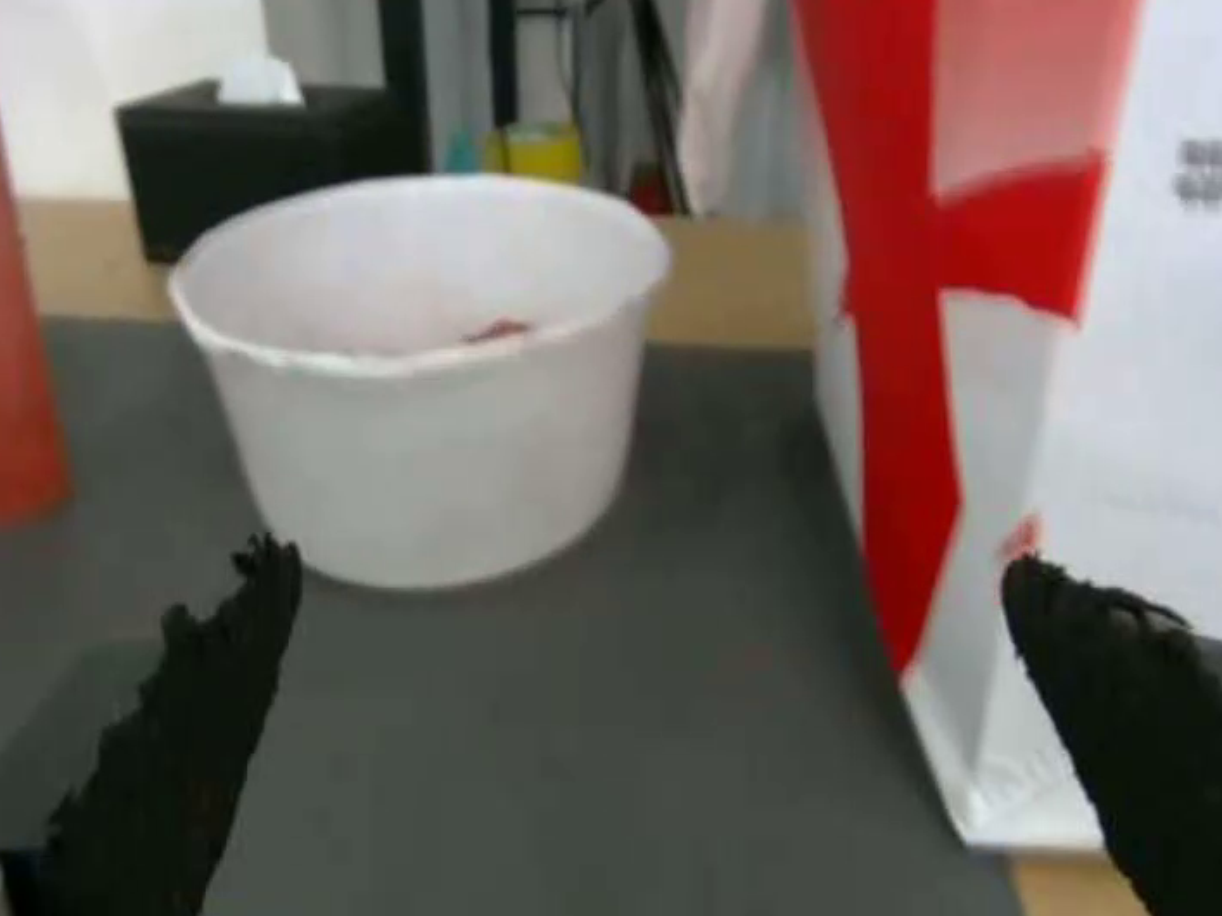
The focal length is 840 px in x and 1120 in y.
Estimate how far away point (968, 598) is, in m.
0.260
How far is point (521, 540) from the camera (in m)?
0.378
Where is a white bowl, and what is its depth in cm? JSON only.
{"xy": [420, 458], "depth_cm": 33.9}
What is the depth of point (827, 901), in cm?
27.3
